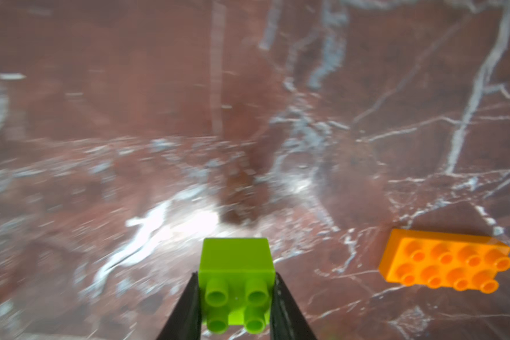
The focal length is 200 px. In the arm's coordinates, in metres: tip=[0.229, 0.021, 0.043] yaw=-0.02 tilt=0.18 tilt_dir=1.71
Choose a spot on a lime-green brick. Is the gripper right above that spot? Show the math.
Lime-green brick: pixel (234, 255)
Going straight down, the gripper lands at: (235, 281)
Gap right in the image ≈ 0.000 m
Gap up in the image ≈ 0.016 m
Image right, in the arm's axes = (cos(yaw), sin(yaw)) = (cos(-0.02), sin(-0.02)) = (1.000, -0.020)
Image up, in the arm's axes = (-sin(yaw), cos(yaw)) = (0.020, 1.000)
Move = gap right × image right + gap up × image up = 0.000 × (1.000, -0.020) + 0.016 × (0.020, 1.000) = (0.000, 0.016) m
New position = tip + move = (0.229, 0.021) + (0.000, 0.016) = (0.229, 0.037) m
Distance to move = √(0.000² + 0.016²) = 0.016 m
Lined up (within 0.02 m)? 0.016 < 0.02, so yes
